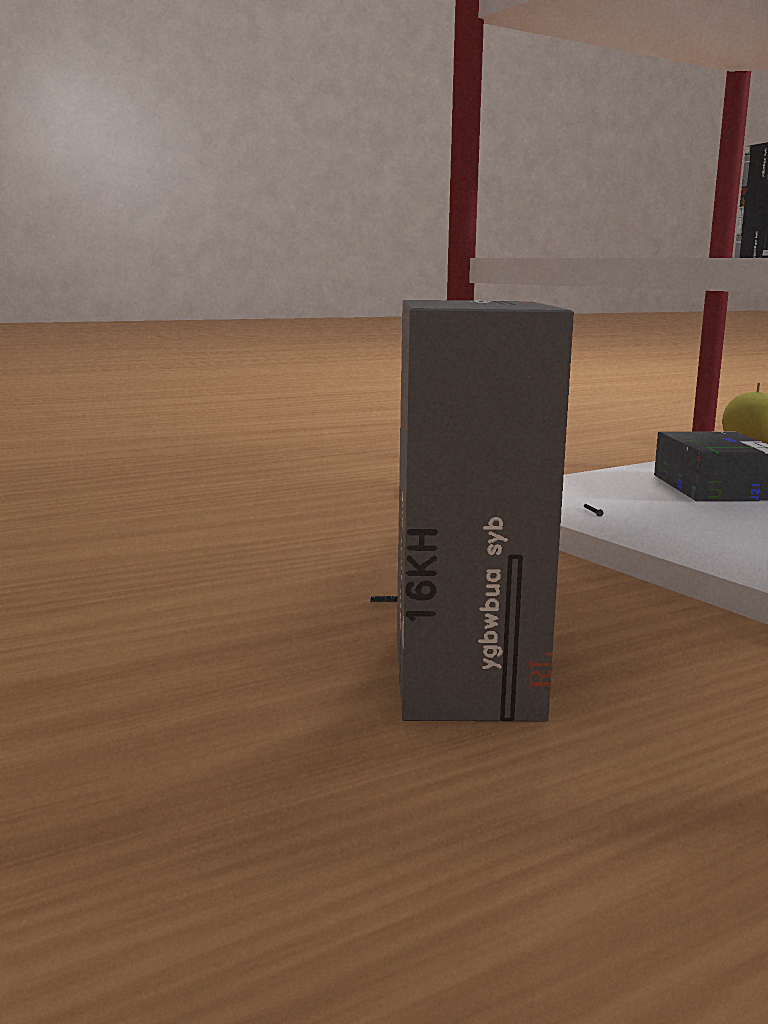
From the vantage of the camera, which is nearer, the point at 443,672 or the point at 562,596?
the point at 443,672

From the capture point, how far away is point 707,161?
4.195 meters

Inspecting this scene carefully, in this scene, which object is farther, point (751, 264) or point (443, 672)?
point (751, 264)

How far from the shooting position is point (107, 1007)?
0.238 meters

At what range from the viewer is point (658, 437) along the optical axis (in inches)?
30.34

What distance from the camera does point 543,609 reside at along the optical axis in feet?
1.239

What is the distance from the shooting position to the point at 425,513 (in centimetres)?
36.7

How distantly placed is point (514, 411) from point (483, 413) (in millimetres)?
12

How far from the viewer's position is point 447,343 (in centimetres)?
35.0

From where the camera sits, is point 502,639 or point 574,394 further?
point 574,394

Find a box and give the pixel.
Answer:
(713, 465)

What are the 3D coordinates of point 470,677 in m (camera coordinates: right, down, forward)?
(0.035, 0.068, 0.385)

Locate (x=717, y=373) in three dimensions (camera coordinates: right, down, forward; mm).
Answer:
(302, -125, 848)

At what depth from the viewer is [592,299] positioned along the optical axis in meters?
4.043

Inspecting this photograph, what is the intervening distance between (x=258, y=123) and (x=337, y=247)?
49.5 cm

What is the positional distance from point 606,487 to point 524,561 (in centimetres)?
38.6

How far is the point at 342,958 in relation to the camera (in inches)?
10.07

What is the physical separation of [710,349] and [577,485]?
21.2cm
